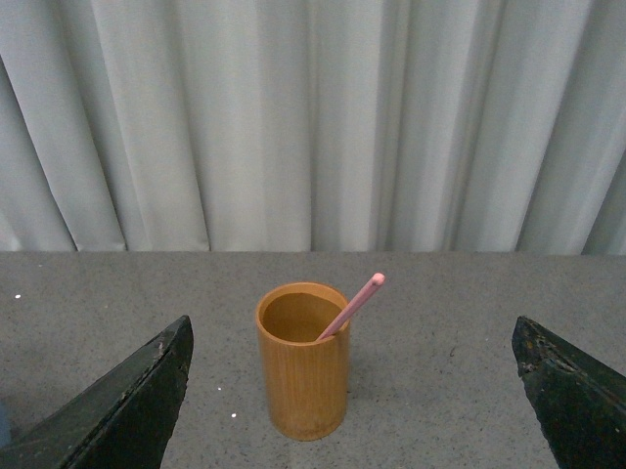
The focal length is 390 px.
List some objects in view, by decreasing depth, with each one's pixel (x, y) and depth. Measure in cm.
- gray curtain: [286, 125]; 55.1 cm
- orange cup: [306, 378]; 32.6 cm
- pink stick: [376, 281]; 24.0 cm

